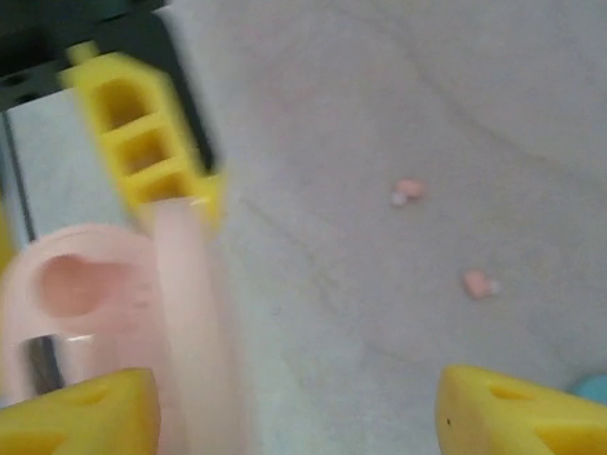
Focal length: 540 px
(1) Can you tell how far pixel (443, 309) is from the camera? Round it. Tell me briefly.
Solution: Roughly 41 cm.
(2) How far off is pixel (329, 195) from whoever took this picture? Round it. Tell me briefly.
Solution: Roughly 44 cm from the viewpoint.
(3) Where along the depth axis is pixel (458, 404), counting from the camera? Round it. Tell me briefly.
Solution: 8 cm, roughly.
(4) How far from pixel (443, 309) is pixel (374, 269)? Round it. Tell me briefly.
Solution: approx 6 cm
